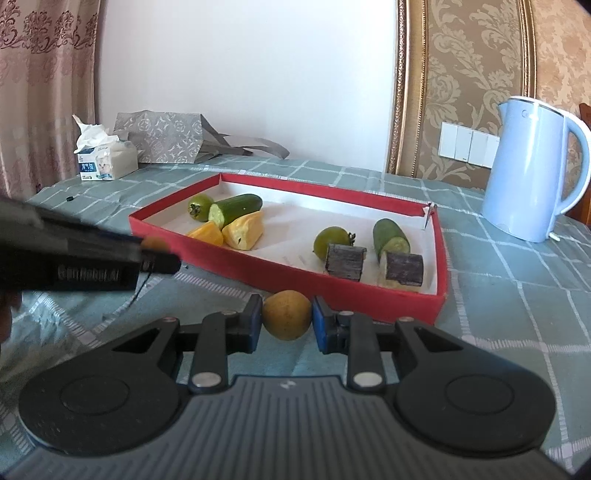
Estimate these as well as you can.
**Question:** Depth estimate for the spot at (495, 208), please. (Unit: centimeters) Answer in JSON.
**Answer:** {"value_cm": 36.7}

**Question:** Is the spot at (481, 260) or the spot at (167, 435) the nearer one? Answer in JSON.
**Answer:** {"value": "spot at (167, 435)"}

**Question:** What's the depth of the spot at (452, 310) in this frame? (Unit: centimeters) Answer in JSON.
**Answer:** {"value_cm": 20.2}

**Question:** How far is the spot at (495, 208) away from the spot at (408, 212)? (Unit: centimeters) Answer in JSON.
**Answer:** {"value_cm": 20.4}

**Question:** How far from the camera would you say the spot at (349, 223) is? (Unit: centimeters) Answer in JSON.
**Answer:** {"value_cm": 33.7}

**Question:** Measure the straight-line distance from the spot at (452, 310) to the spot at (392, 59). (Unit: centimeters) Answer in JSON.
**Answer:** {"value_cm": 70.0}

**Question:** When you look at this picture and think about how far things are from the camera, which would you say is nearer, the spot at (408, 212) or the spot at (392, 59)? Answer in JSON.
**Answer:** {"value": "spot at (408, 212)"}

